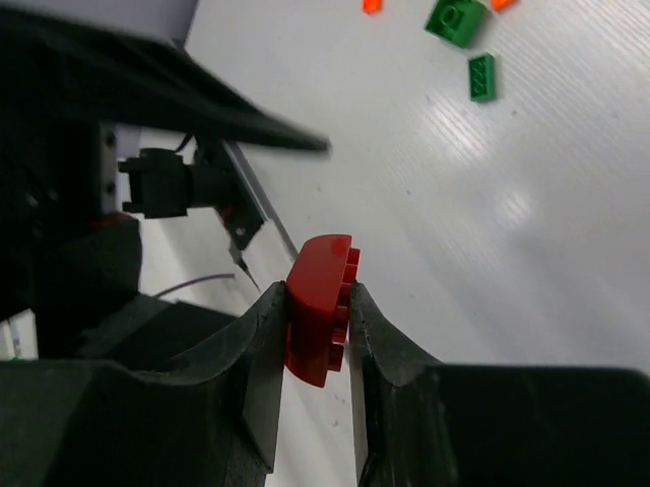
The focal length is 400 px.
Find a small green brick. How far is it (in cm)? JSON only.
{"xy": [481, 66], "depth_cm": 29.5}
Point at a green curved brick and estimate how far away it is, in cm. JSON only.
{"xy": [454, 20], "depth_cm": 29.6}
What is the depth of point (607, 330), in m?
0.26
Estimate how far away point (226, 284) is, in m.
0.64
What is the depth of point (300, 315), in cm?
13.6
